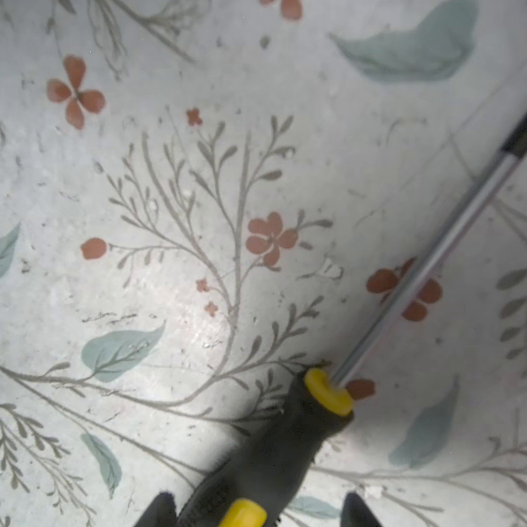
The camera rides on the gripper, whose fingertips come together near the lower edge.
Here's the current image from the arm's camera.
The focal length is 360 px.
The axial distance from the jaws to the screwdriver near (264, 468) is 6 millimetres.
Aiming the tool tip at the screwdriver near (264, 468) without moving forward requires 3 millimetres right and 9 millimetres up.
